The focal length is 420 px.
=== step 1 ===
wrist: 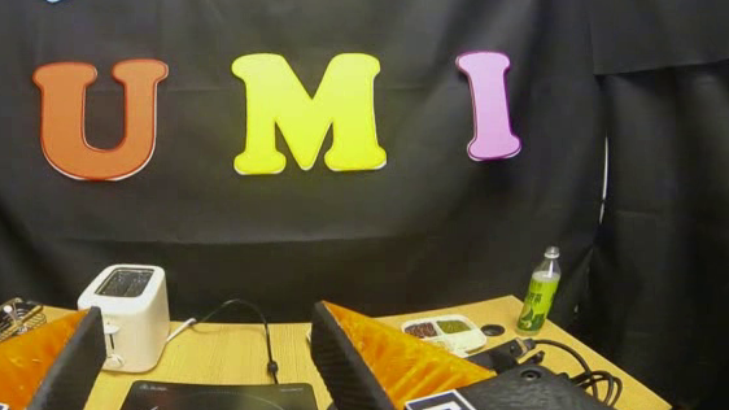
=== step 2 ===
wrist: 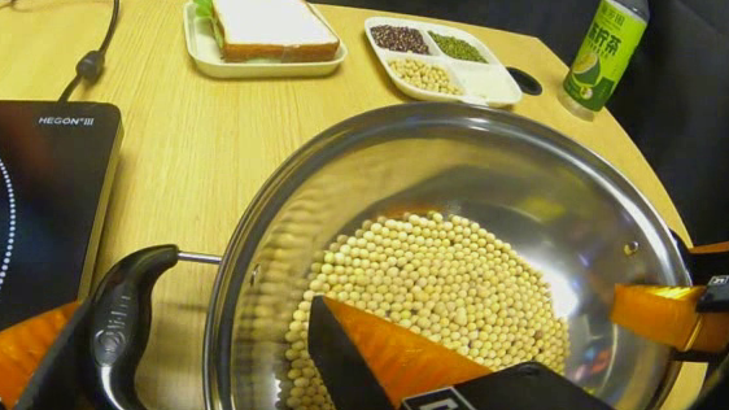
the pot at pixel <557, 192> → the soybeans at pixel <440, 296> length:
11 centimeters
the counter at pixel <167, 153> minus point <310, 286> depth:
4 centimeters
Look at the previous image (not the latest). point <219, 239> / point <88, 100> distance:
45 centimeters
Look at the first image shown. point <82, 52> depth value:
67 centimeters
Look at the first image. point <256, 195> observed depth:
85 centimeters
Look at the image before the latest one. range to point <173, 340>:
70 centimeters
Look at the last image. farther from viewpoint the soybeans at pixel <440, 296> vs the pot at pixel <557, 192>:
the pot
